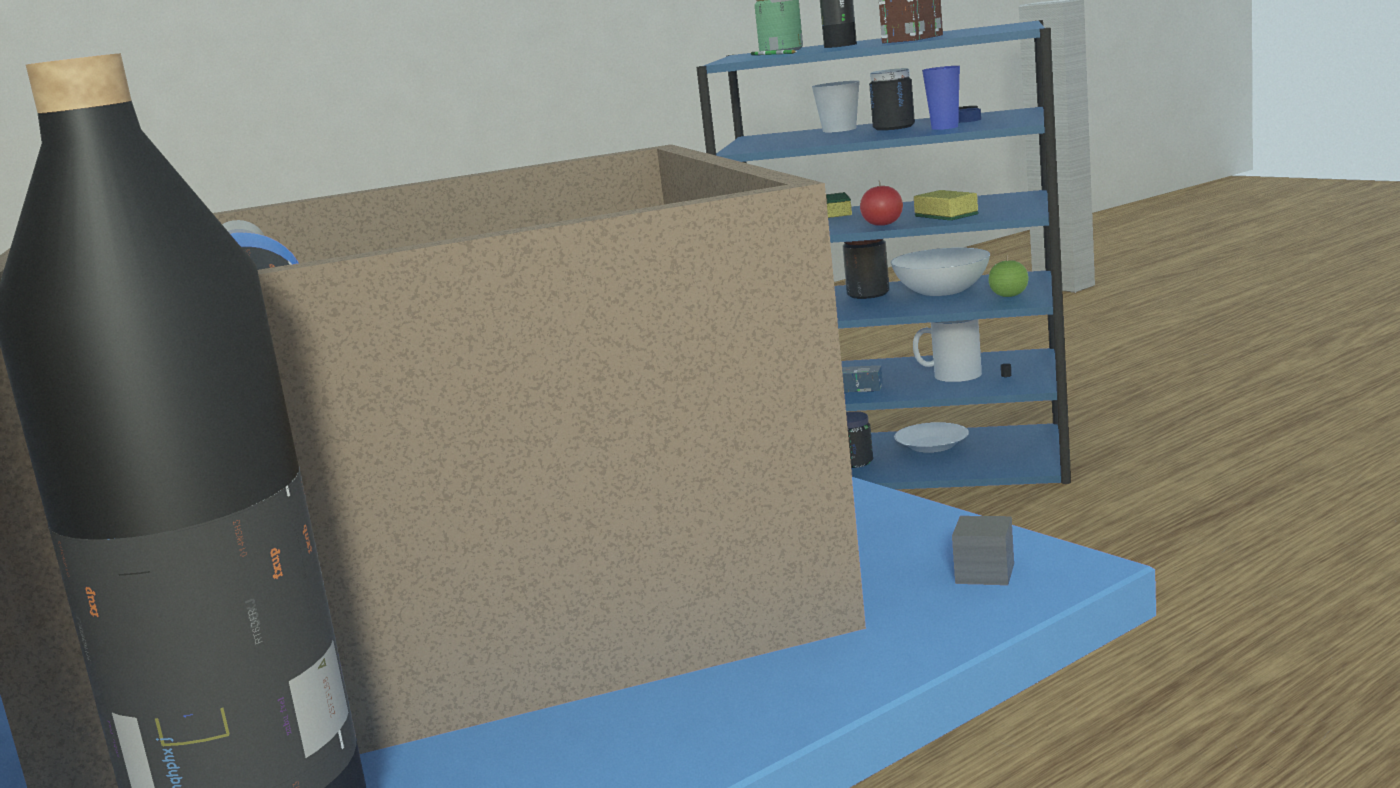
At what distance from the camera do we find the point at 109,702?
19.29 inches

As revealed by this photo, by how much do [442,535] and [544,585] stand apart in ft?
0.173

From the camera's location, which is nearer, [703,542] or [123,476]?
[123,476]

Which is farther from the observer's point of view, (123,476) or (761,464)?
(761,464)

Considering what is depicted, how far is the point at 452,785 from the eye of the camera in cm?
58.2

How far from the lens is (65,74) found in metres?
0.450

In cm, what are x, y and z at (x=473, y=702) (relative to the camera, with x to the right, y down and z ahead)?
(-10.3, 14.0, 62.6)

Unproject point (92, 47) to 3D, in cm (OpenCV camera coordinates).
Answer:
(-135.4, -77.3, 306.7)

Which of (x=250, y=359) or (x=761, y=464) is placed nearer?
(x=250, y=359)

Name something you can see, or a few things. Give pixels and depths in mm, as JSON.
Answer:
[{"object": "cube", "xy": [983, 550], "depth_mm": 703}]

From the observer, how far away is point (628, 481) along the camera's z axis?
2.042 ft

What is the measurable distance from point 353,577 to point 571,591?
0.097 meters

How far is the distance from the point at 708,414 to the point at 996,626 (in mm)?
177

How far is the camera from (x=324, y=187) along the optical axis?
3.409 metres

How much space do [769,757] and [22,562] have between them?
31.5cm

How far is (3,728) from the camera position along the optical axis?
683 millimetres

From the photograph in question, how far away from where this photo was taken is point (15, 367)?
458 mm

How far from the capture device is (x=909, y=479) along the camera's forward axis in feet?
8.389
